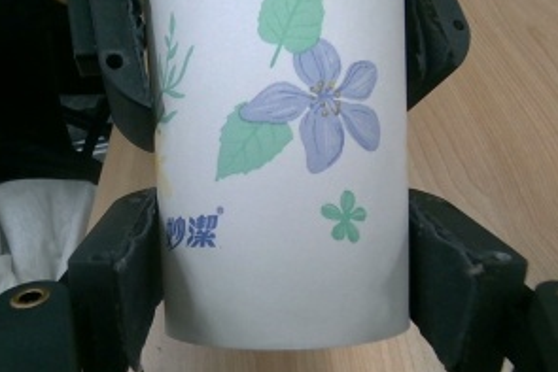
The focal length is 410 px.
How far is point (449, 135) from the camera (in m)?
0.268
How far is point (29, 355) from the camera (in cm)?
5.5
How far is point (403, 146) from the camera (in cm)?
8.3
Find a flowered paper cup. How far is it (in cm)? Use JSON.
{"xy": [279, 53], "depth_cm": 7.3}
